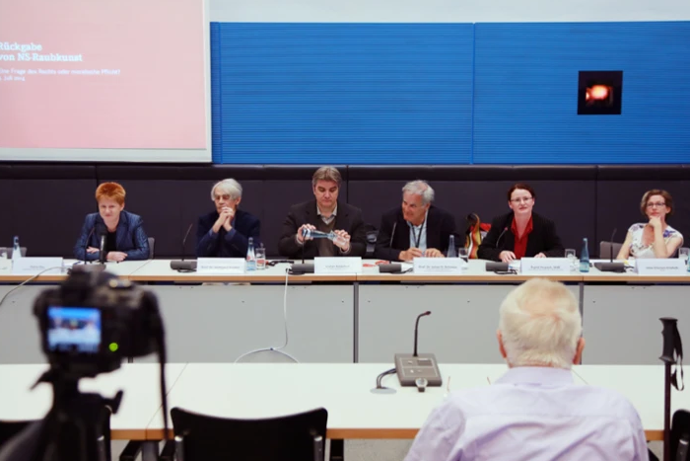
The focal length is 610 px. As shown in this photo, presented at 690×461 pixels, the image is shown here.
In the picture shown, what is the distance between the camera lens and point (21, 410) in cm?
172

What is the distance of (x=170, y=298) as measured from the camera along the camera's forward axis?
11.3 feet

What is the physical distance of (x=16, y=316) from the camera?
3388mm

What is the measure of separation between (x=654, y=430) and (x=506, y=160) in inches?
174

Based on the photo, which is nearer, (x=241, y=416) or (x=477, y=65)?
(x=241, y=416)

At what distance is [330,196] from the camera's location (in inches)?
162

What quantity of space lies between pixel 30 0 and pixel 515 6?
4.49 m

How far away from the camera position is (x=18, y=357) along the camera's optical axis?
134 inches

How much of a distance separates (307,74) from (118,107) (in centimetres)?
174

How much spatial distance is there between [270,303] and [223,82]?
2.95 meters

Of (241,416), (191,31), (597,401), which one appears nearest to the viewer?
(597,401)

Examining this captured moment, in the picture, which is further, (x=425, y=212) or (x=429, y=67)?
(x=429, y=67)

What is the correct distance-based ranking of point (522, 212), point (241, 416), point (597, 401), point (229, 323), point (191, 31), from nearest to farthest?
1. point (597, 401)
2. point (241, 416)
3. point (229, 323)
4. point (522, 212)
5. point (191, 31)

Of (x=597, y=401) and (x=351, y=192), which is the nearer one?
(x=597, y=401)

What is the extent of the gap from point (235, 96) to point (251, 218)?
187cm

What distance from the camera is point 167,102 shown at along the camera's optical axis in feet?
18.0

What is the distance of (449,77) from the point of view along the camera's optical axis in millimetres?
5693

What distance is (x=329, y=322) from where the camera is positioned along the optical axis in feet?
11.3

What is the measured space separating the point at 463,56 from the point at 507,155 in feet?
3.31

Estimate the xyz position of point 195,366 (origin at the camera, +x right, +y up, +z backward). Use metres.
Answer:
(-0.53, -0.48, -2.15)

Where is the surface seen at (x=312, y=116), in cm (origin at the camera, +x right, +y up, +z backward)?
(-30, 107, -576)

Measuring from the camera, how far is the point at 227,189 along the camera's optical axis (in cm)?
414

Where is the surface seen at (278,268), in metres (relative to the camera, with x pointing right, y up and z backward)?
(-0.41, -0.24, -3.72)
